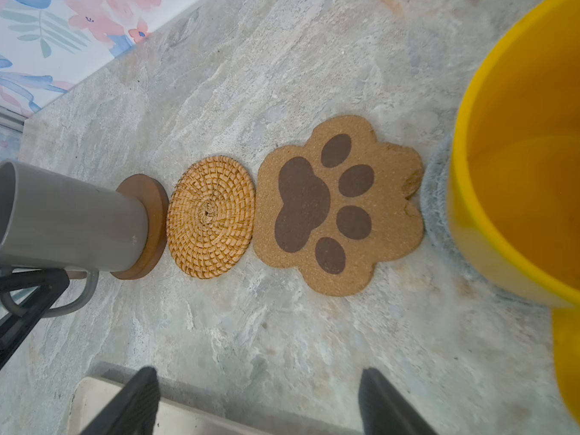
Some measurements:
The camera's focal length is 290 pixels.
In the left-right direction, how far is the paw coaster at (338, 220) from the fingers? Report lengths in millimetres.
right by 57 millimetres
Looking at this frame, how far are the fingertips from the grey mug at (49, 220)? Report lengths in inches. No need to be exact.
8 inches
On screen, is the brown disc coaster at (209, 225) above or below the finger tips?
above
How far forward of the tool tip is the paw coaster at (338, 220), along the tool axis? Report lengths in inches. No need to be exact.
4 inches
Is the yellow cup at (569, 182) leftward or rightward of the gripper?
right
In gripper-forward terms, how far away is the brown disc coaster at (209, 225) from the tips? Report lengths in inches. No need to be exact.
7 inches
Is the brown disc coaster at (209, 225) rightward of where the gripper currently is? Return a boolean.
false
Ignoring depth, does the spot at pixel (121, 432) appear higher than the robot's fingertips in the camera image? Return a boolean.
false
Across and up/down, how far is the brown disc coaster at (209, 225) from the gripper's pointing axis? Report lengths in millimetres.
left by 41 millimetres; down by 35 millimetres
